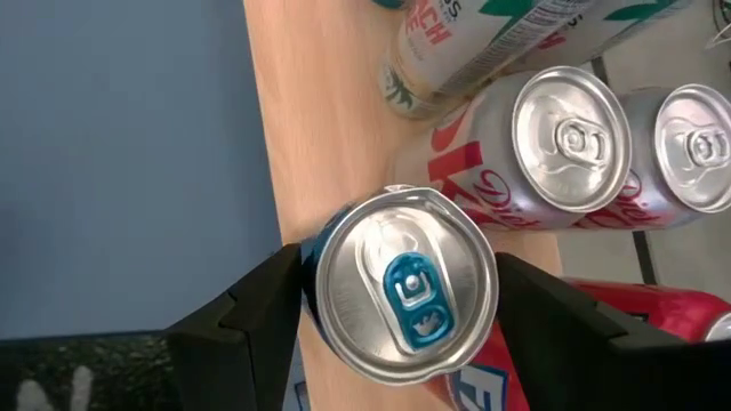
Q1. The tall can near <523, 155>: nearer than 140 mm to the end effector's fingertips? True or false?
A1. True.

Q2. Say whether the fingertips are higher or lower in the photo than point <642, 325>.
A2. Higher.

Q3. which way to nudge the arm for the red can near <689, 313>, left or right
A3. Right.

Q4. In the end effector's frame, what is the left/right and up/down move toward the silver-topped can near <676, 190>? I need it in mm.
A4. 111 mm right, 11 mm up.

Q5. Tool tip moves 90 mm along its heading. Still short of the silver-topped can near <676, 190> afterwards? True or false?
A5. False.

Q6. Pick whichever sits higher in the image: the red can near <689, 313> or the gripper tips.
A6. The gripper tips.

